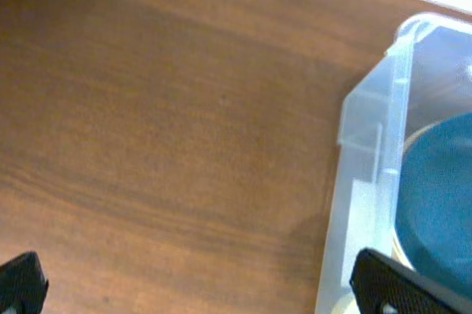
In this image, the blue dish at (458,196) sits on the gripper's right.
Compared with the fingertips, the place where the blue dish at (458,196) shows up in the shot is higher.
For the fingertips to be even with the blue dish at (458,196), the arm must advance 239 mm.
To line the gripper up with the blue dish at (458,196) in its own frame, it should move 294 mm right and 133 mm down.
